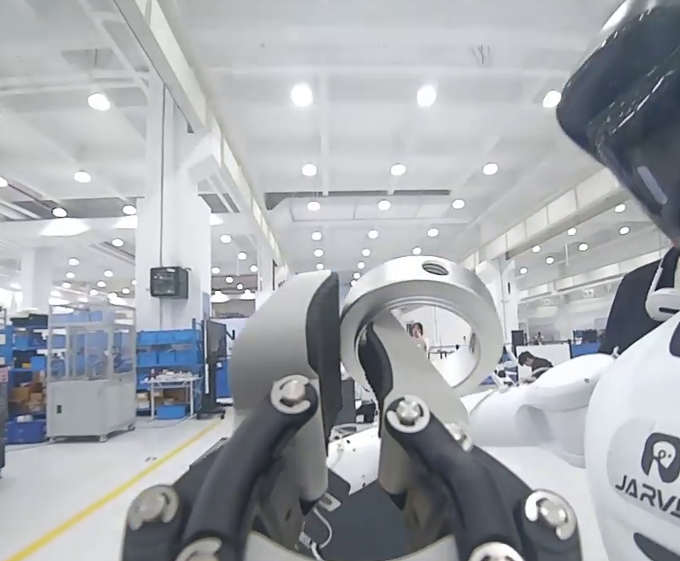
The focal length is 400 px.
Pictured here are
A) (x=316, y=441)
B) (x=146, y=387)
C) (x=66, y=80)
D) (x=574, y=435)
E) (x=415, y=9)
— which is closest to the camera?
(x=316, y=441)

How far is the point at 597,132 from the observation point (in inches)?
12.57

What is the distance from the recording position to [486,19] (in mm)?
4815

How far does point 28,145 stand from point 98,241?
2114 mm

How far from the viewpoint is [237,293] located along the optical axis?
28.329ft

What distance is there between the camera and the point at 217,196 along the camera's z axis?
7758 mm

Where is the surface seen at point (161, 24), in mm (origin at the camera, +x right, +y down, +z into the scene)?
(-2072, -2980, 4706)

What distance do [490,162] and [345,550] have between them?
7730mm

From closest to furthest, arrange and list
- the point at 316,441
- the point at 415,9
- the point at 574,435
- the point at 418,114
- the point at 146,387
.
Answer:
the point at 316,441, the point at 574,435, the point at 415,9, the point at 418,114, the point at 146,387

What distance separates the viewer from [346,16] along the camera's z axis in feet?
15.837

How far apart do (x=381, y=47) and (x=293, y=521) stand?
5966 millimetres

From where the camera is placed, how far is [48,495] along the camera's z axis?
3.415 meters

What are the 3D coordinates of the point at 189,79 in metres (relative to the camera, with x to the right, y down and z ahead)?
(-1.967, -2.620, 5.297)

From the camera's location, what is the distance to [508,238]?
28.357ft

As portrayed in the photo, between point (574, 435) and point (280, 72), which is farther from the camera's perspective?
point (280, 72)

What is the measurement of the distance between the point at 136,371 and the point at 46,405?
132.5 centimetres

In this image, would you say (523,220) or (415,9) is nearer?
(415,9)

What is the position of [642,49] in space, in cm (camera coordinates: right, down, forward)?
(20.7, -15.9, 26.3)

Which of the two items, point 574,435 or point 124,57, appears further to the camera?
point 124,57

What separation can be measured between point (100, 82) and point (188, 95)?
1206 millimetres

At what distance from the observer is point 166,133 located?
18.974 feet

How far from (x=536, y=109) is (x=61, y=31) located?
6.426 metres

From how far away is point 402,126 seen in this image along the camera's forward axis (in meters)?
6.540
